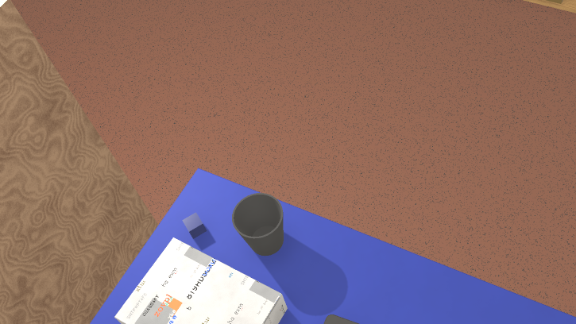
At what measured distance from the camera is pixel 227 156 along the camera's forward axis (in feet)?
6.725

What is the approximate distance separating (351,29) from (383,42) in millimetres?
137

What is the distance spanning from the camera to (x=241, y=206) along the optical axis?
103.8 cm

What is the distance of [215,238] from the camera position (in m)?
1.105

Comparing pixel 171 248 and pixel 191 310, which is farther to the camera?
pixel 171 248

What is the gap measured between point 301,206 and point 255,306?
0.958 m

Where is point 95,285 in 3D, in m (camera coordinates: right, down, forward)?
(-0.465, 0.299, 1.521)

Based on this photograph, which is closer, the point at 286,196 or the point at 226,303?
the point at 226,303

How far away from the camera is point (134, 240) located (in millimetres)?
1606

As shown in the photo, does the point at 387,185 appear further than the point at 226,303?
Yes

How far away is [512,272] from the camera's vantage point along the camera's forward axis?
168.9cm

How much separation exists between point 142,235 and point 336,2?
124.5cm

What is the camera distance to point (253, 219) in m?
1.078

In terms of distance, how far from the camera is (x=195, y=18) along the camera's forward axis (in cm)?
245.2

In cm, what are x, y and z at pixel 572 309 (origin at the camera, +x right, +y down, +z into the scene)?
(74.5, 38.6, 161.0)

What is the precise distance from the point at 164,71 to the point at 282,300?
59.52 inches

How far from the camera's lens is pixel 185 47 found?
2369 millimetres
